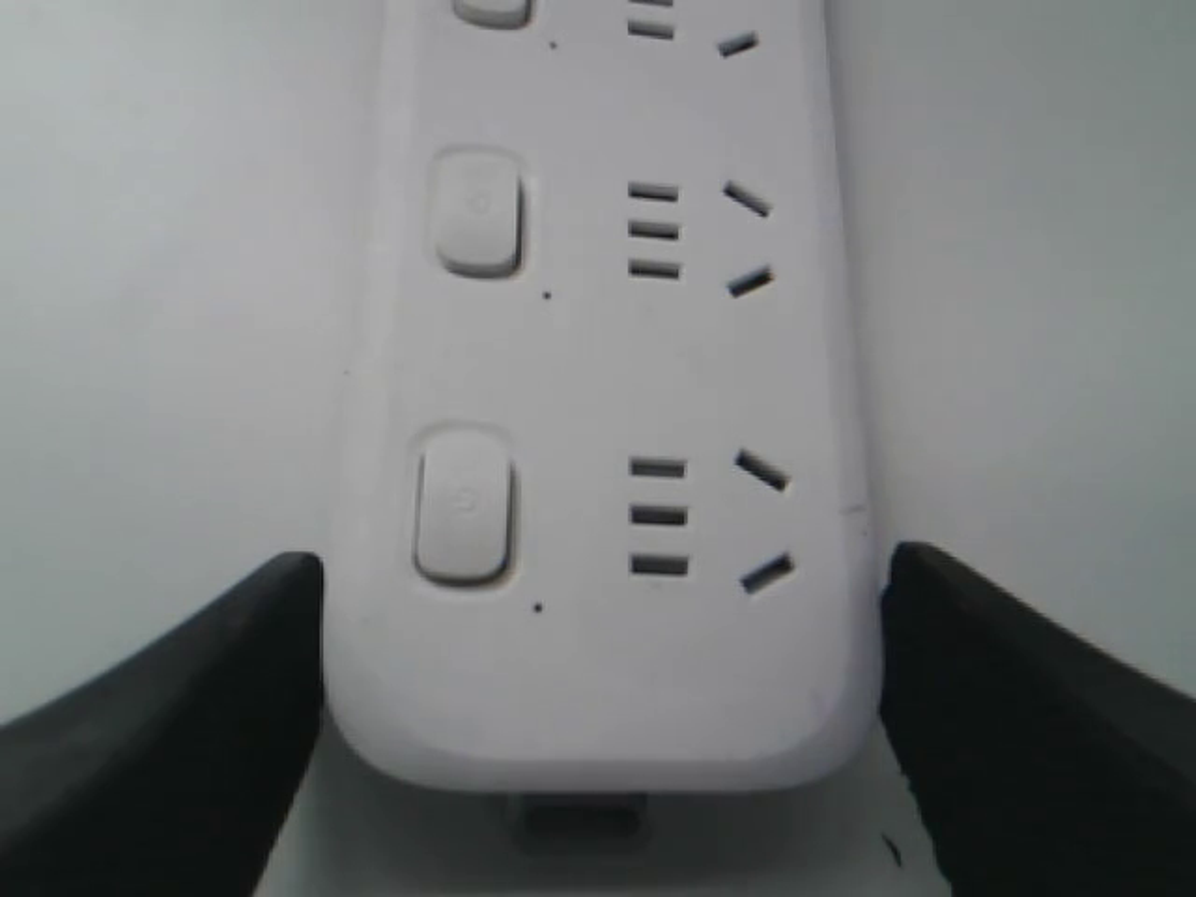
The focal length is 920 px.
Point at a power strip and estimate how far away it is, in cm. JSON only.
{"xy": [604, 574], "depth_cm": 11.5}
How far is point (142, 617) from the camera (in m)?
0.131
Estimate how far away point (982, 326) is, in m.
0.171
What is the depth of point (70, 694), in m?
0.082
